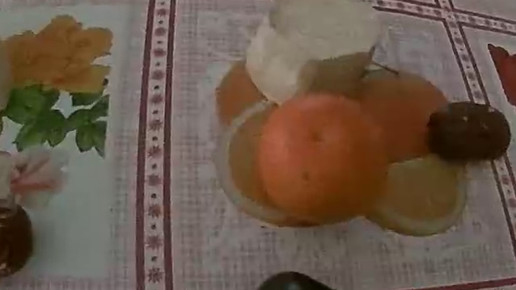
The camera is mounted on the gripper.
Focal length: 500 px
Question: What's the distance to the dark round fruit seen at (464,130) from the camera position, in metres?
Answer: 0.157 m

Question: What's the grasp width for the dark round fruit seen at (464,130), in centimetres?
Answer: 2.0 cm

